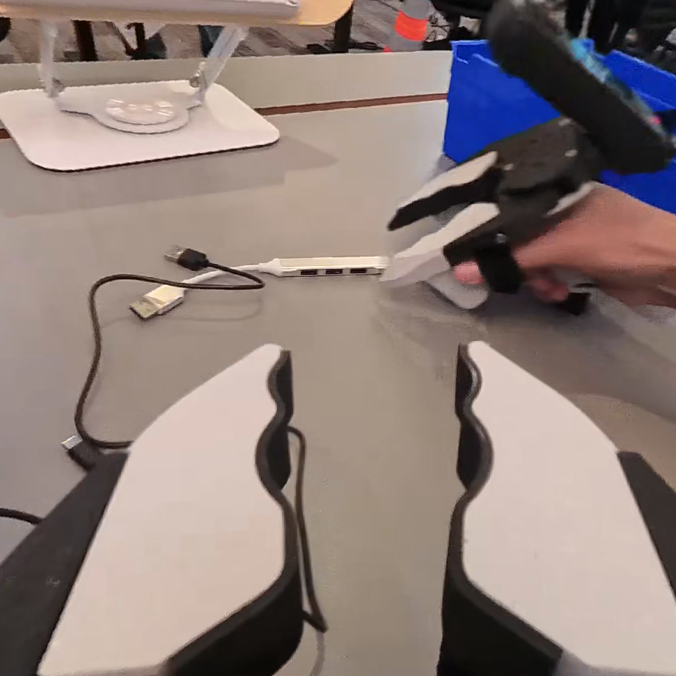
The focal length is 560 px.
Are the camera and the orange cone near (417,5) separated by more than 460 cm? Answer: nope
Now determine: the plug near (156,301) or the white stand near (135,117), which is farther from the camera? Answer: the white stand
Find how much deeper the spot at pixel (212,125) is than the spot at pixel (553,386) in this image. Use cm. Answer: 23.0 cm
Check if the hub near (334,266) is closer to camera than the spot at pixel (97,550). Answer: nope
